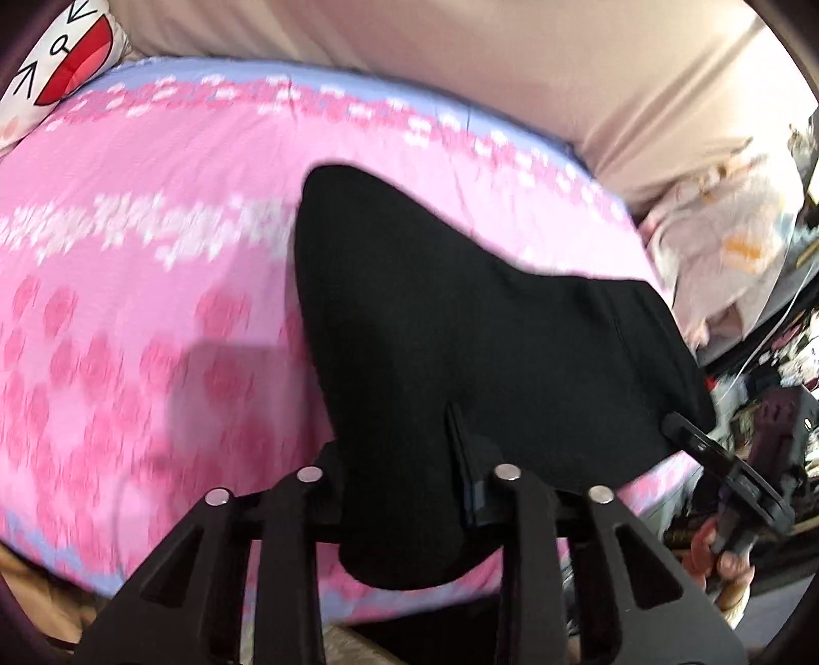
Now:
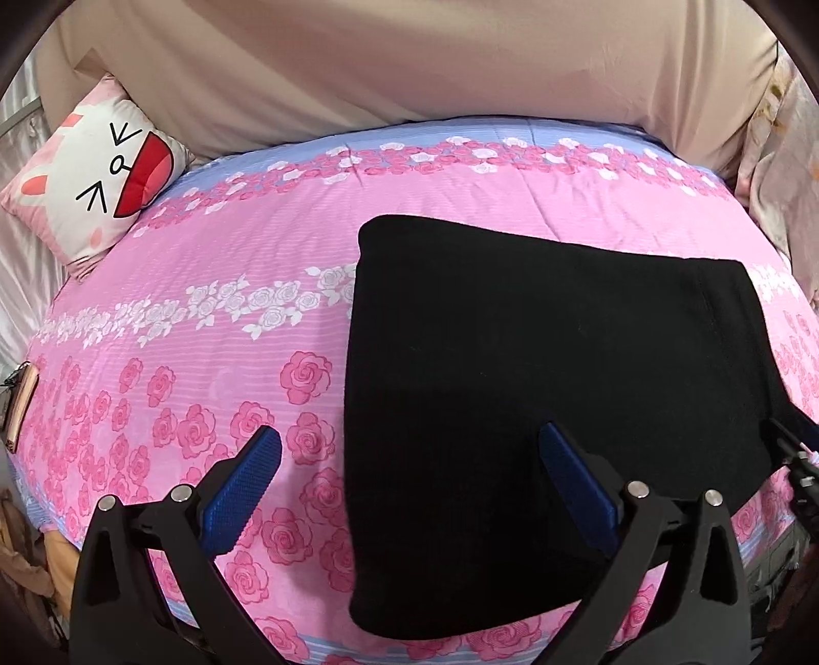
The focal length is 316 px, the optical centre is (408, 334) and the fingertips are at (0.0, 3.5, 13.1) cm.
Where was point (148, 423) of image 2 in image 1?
[44, 358]
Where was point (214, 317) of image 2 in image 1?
[123, 236]
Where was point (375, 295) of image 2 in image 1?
[317, 248]
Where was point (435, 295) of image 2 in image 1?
[379, 259]
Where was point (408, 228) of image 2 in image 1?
[357, 185]
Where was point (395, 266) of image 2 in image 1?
[343, 221]
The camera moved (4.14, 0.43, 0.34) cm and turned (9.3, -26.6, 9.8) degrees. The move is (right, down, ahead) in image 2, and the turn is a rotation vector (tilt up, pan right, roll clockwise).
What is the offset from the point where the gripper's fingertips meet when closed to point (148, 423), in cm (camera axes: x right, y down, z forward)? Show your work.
Same point in image 1: (44, 358)
Lens distortion: too large to triangulate
Estimated depth ≈ 17.4 cm
Right of the camera ≈ -20.1 cm
Down from the camera ≈ 6.9 cm
Offset = (right, down, depth) − fingertips = (-20.1, 6.9, 17.4) − (0.0, 3.5, 13.1) = (-20.1, 3.4, 4.3) cm
Between the fingers? no
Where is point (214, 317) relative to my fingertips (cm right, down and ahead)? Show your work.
Same point in image 1: (123, 236)
Lens distortion: too large to triangulate
Estimated depth ≈ 23.4 cm
Right of the camera ≈ -16.7 cm
Down from the camera ≈ -1.4 cm
Offset = (right, down, depth) − fingertips = (-16.7, -1.4, 23.4) − (0.0, 3.5, 13.1) = (-16.7, -4.9, 10.3) cm
Between the fingers? no
